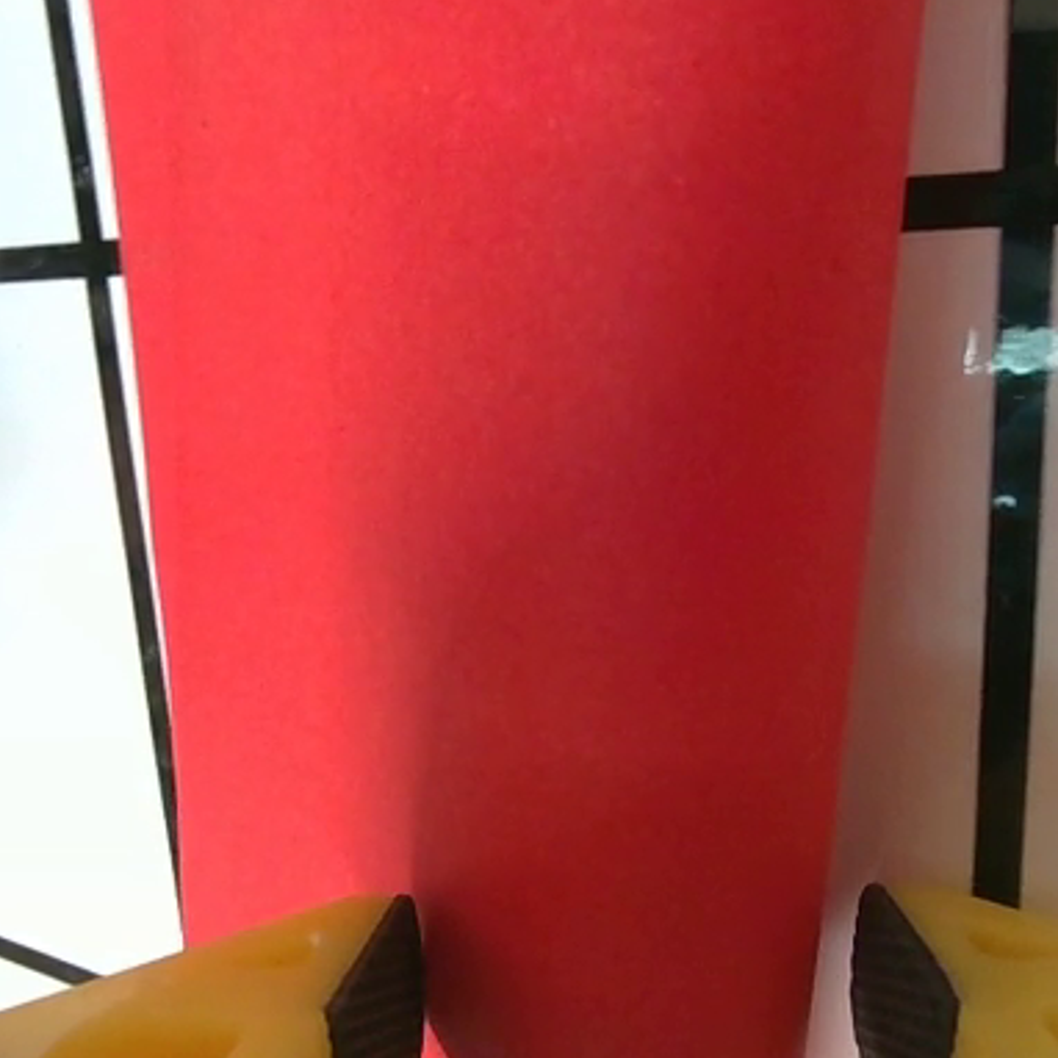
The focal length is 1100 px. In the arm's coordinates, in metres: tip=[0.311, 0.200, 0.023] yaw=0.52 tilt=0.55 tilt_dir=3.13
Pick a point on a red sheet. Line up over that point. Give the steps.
Red sheet: at (513, 283)
Going straight down, the gripper lands at: (638, 947)
Gap right in the picture ≈ -0.005 m
Gap up in the picture ≈ 0.056 m
Picture right, in the arm's axes = (cos(yaw), sin(yaw)) = (cos(0.52), sin(0.52)) = (0.868, 0.497)
Picture up, in the arm's axes = (-sin(yaw), cos(yaw)) = (-0.497, 0.868)
Move = gap right · picture right + gap up · picture up = -0.005 · (0.868, 0.497) + 0.056 · (-0.497, 0.868) = (-0.032, 0.046) m
New position = tip + move = (0.311, 0.200) + (-0.032, 0.046) = (0.279, 0.246) m
Length of the move = √((-0.032)² + 0.046²) = 0.056 m
Lined up to begin with (within 0.02 m)? 0.056 ≥ 0.02, so no
